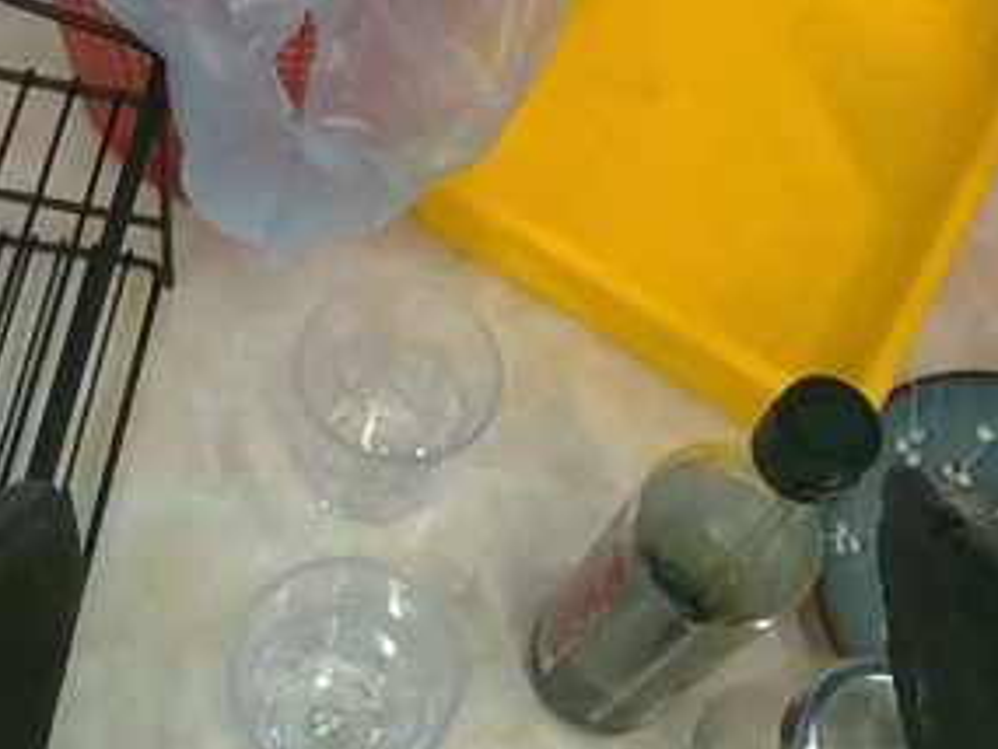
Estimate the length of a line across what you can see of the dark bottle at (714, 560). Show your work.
Actual size ≈ 5.8 cm
Opposite edges: (641, 487), (772, 618)
Size in pixels = sqrt((772 - 641)^2 + (618 - 487)^2) = 185 px
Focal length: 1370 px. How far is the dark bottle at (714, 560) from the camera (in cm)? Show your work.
Distance from the camera = focal length * actual size / size in pixels = 1370 * 5.8 / 185 = 43.0 cm
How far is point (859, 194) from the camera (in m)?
0.74
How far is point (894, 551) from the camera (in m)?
0.14
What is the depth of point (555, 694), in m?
0.56
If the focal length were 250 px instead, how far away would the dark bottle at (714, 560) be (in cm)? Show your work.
Distance from the camera = focal length * actual size / size in pixels = 250 * 5.8 / 185 = 7.8 cm
